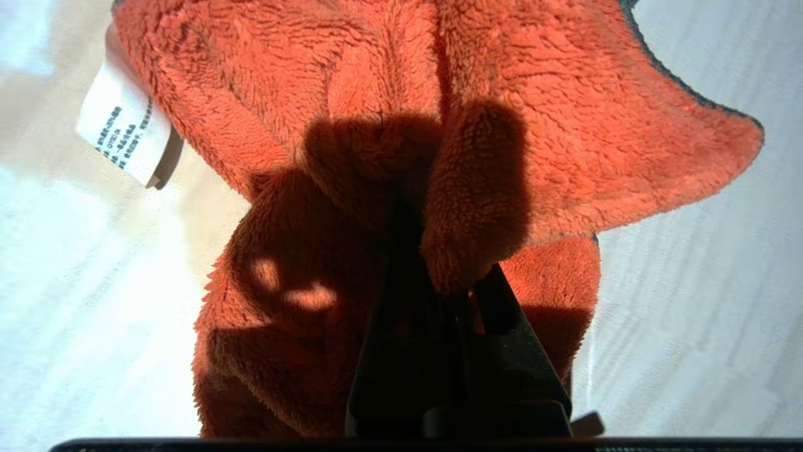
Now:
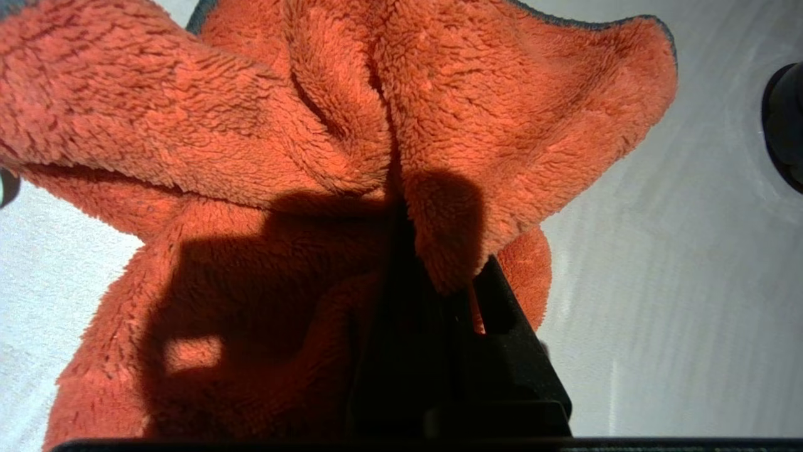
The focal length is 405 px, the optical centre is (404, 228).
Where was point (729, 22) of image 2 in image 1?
out of view
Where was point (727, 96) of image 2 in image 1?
out of view
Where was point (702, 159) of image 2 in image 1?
out of view
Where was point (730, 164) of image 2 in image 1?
out of view
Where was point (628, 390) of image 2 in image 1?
[779, 214]
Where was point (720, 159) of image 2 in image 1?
out of view
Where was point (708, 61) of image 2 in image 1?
out of view
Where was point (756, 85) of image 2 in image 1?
out of view
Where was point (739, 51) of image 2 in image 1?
out of view
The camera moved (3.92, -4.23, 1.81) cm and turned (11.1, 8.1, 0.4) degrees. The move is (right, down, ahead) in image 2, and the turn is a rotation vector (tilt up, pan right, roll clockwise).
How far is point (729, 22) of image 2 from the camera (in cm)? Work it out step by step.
Match in image 1: out of view, so can't triangulate
Depth by eye ≈ 18.9 cm
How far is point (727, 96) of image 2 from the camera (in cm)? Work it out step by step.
Match in image 1: out of view, so can't triangulate
Depth by eye ≈ 19.0 cm
